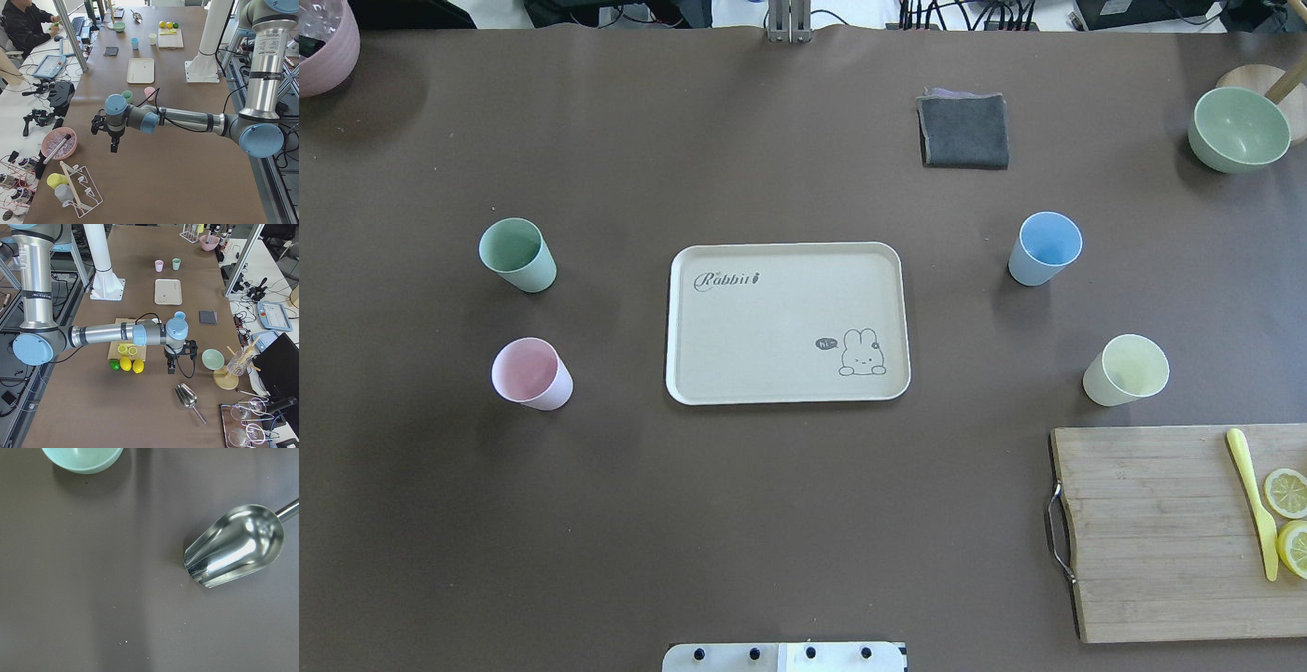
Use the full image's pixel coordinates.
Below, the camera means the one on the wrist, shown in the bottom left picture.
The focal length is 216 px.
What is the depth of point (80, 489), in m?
0.367
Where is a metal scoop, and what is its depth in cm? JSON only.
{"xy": [233, 546], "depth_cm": 32.8}
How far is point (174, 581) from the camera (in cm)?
35.6
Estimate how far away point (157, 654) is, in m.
0.356
